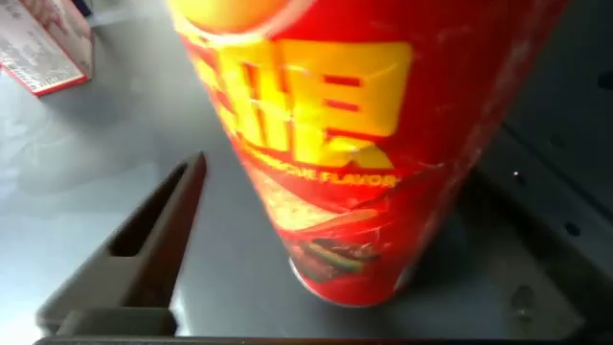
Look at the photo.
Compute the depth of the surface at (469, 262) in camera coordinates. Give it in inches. 6.4 in
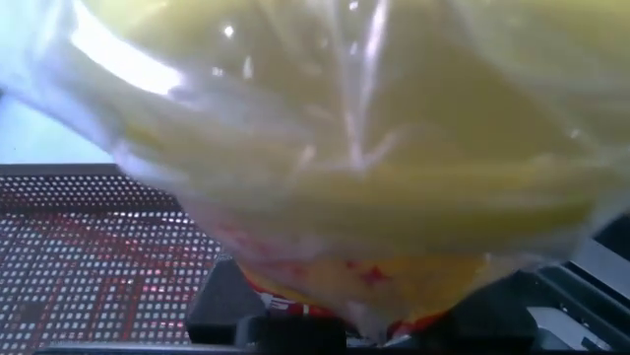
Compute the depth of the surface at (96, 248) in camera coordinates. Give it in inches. 17.3 in
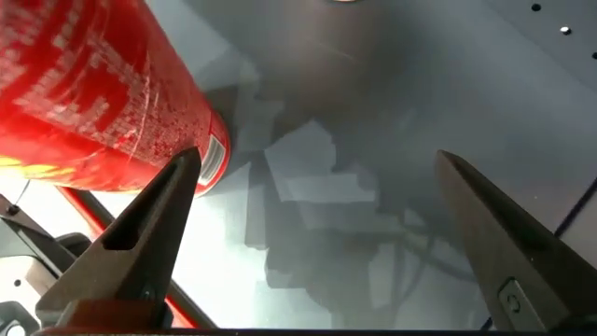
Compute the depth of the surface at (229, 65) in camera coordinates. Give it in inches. 8.6 in
